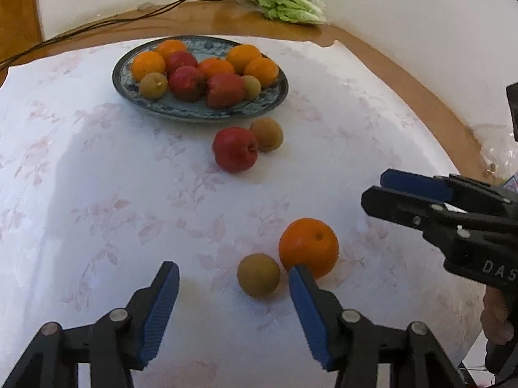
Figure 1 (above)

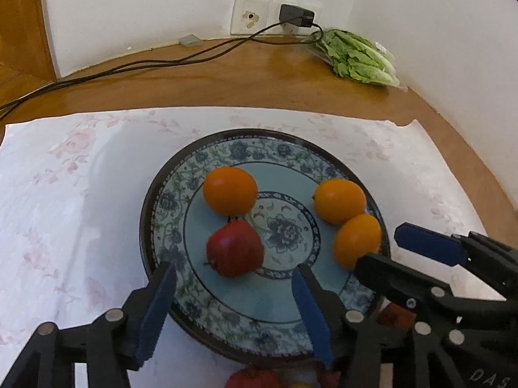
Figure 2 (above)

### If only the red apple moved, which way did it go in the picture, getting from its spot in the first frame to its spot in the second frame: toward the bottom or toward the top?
Toward the bottom.

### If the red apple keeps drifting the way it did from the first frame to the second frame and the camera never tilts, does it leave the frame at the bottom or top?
Bottom.

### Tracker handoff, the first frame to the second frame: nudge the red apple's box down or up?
Down.

